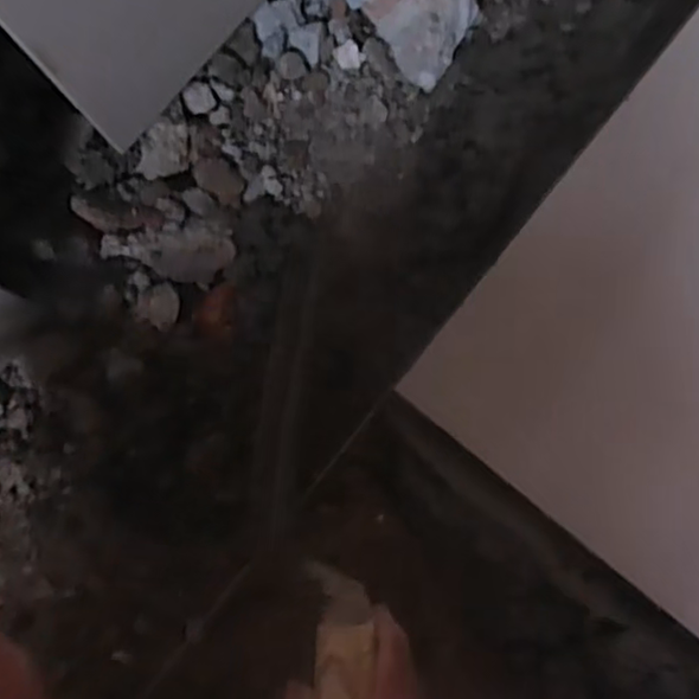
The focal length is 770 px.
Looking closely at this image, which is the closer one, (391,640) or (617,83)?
(391,640)

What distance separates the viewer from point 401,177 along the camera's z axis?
0.448 meters

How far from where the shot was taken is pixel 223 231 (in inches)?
16.91

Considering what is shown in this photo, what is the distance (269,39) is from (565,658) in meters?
0.401

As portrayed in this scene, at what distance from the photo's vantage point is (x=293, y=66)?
1.444ft

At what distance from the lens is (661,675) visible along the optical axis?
1.458 ft

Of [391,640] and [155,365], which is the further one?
[155,365]

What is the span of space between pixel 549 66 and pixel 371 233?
14.3 cm

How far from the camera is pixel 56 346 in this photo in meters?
0.429

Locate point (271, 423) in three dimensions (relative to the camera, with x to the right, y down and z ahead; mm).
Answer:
(-43, 42, 437)

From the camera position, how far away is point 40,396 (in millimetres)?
437

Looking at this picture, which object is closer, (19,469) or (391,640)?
(391,640)

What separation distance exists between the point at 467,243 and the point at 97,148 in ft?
0.671

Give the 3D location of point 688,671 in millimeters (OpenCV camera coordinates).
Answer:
(204, 194, 446)

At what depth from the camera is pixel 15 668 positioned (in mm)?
296

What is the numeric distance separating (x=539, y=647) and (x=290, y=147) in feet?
1.079

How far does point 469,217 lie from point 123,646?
1.036ft

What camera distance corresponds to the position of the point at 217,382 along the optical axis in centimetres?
43.4

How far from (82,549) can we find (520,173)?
32.7cm

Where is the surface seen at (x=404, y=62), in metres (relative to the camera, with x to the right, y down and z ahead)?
(0.031, -0.159, 0.428)

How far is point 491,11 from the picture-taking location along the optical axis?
0.451m
